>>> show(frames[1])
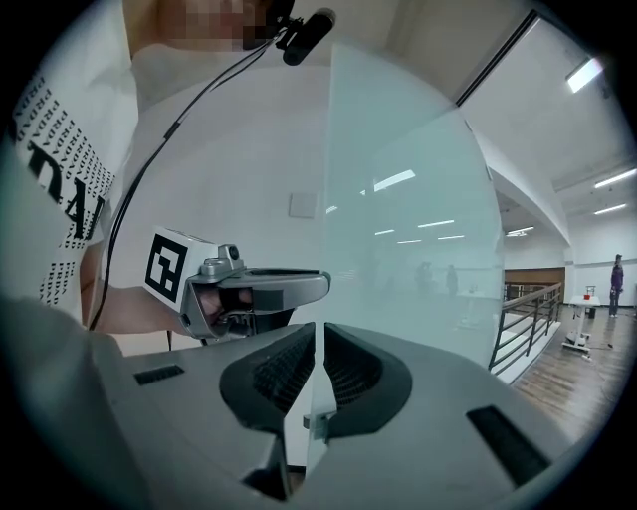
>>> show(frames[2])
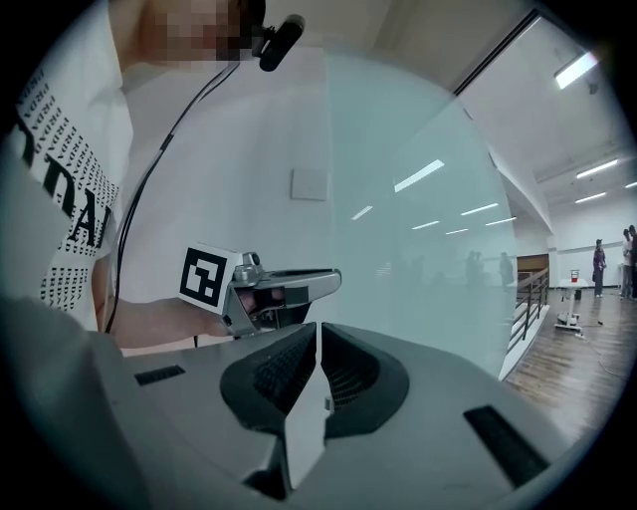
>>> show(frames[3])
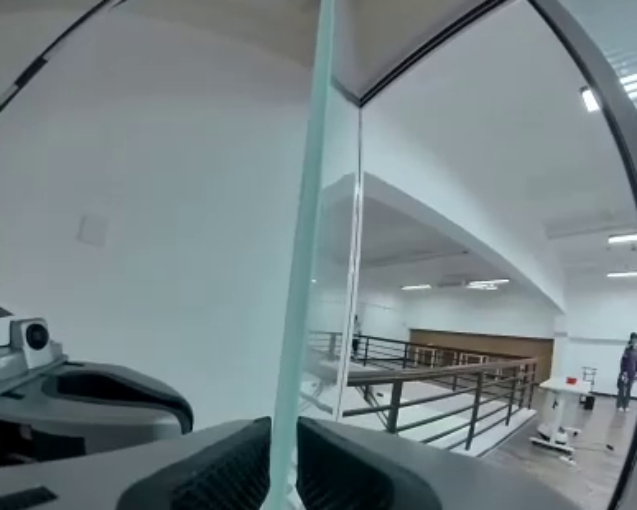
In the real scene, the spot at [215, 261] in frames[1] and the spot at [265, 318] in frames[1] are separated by 8.3 centimeters, point to point.
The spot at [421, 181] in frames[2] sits 37.7 centimeters from the camera.
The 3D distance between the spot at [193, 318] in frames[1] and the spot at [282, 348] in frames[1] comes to 10.3 centimeters.
